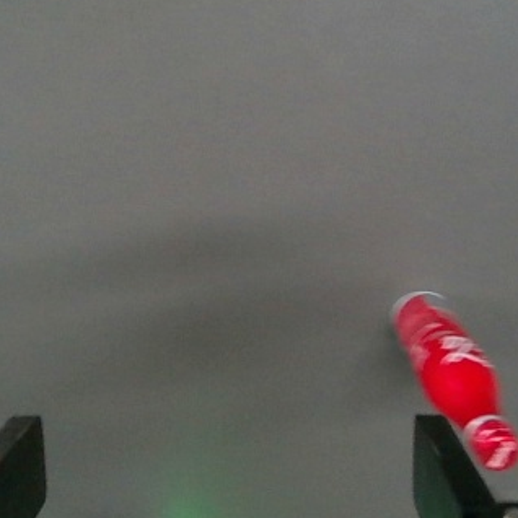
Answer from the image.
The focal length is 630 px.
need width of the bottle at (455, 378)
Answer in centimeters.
Looks like 5.0 cm.
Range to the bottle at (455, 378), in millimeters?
That's 428 mm.
